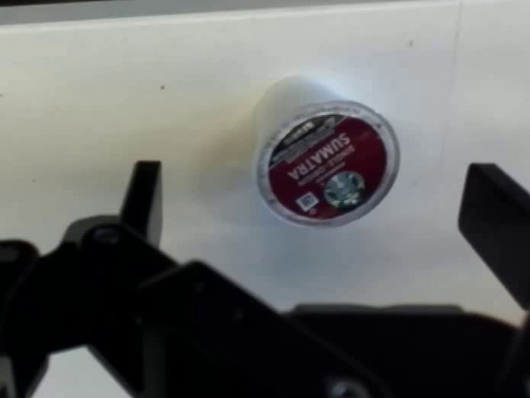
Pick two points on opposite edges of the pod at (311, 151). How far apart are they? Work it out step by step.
Actual size ≈ 4.8 cm
Opposite edges: (256, 150), (399, 153)
Apparent size = sqrt((399 - 256)^2 + (153 - 150)^2) = 143 px
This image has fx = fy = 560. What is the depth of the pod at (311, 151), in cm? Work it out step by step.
Depth = focal length * actual size / apparent size = 560 * 4.8 / 143 = 18.8 cm
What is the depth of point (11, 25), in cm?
21.2
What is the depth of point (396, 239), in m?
0.259
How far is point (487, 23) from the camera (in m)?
0.219
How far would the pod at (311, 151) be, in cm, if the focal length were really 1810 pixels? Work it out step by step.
Depth = focal length * actual size / apparent size = 1810 * 4.8 / 143 = 60.8 cm
